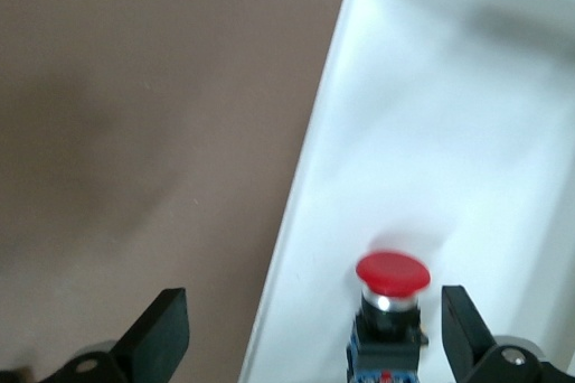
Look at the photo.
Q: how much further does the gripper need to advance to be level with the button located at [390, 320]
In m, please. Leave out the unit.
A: 0.048
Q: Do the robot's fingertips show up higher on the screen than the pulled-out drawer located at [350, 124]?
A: no
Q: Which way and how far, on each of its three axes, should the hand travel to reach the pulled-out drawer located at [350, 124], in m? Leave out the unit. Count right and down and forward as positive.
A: +0.016, -0.059, +0.070
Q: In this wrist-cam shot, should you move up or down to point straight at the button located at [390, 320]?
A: down
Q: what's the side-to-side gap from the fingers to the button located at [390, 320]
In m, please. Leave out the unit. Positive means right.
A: +0.035
